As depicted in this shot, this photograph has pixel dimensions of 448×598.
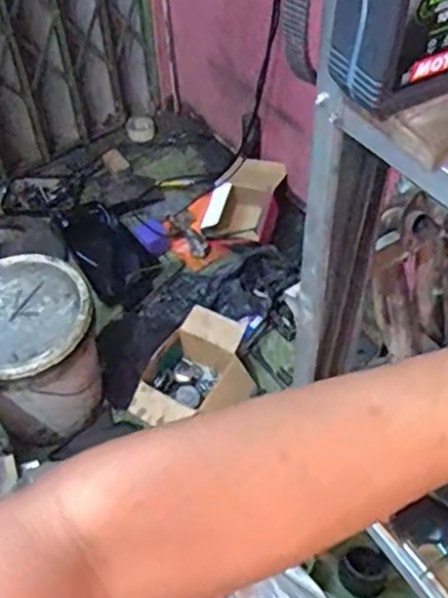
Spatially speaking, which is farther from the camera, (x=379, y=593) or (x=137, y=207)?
(x=137, y=207)

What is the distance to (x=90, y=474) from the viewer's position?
31.2 cm

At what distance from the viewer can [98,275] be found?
1.798m

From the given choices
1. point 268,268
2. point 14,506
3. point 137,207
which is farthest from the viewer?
point 137,207

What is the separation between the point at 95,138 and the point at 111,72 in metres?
0.236

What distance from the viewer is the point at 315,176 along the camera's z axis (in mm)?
637

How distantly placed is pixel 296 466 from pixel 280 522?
0.025 meters

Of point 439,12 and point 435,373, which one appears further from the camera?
point 439,12

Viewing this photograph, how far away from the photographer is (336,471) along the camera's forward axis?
31.1cm

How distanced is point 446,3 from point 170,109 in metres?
1.816

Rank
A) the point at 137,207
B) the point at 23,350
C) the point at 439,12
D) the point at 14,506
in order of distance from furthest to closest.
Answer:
the point at 137,207, the point at 23,350, the point at 439,12, the point at 14,506

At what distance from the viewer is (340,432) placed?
31.3 centimetres

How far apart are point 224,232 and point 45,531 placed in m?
1.508

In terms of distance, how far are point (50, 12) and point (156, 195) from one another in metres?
0.589

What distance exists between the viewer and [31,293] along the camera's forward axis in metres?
1.390

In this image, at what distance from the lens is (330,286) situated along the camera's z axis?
2.482 feet

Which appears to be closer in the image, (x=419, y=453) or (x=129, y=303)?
(x=419, y=453)

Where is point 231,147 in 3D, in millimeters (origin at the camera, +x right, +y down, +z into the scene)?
(23, -477, 2076)

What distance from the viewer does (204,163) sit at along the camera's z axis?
209.5cm

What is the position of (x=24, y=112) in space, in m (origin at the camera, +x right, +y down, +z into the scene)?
(-0.598, -0.558, 1.937)

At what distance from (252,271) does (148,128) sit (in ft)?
2.516

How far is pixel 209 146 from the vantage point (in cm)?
208.4

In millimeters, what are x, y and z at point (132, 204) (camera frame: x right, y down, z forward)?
(-272, -279, 1950)
